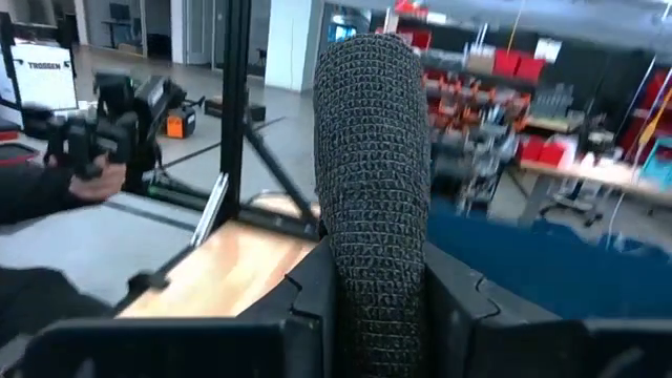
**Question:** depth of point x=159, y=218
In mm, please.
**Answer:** 726 millimetres

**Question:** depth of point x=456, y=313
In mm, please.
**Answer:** 65 millimetres

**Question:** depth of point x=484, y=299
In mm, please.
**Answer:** 64 millimetres

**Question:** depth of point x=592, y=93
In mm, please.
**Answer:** 3317 millimetres

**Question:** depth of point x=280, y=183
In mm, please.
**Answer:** 703 millimetres

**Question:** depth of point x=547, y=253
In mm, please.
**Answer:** 356 millimetres

